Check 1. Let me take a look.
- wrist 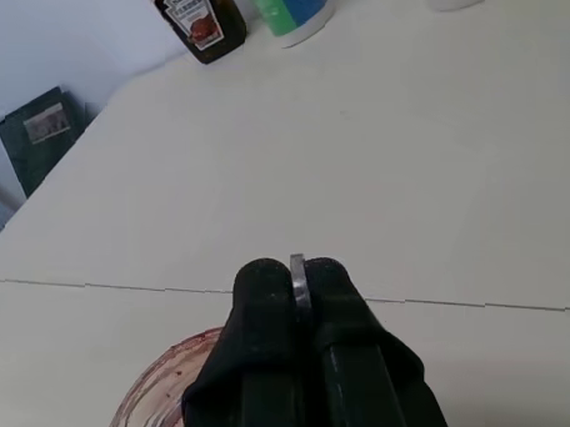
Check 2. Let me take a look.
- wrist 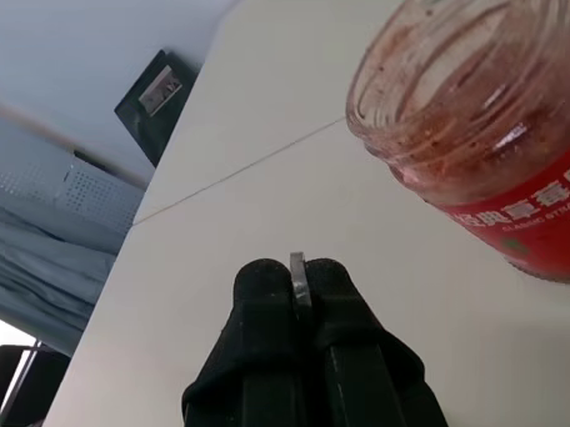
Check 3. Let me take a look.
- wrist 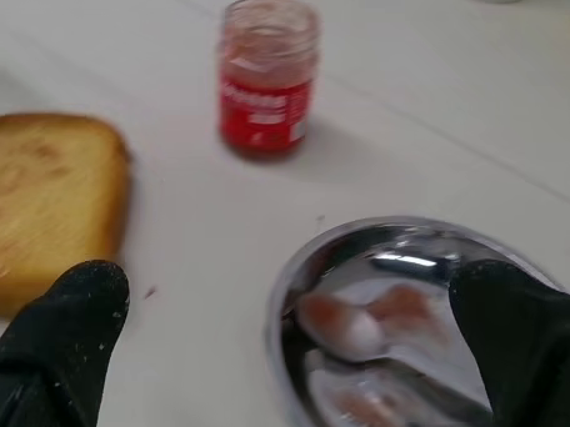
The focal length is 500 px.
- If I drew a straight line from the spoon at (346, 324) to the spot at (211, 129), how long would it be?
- 16.6 centimetres
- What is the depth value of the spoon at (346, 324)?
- 23.0 centimetres
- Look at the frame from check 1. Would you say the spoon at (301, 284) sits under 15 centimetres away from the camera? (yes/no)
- Yes
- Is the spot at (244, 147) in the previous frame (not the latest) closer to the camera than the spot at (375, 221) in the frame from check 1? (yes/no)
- No
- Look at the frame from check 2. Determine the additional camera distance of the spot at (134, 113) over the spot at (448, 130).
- 98.6 centimetres
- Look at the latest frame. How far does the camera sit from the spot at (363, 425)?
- 19.0 centimetres
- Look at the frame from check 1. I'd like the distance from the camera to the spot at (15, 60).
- 85.1 centimetres
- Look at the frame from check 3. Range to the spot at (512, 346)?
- 8.2 centimetres
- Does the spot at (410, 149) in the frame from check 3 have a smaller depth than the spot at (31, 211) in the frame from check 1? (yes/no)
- Yes
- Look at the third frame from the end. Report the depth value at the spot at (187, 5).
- 53.5 centimetres
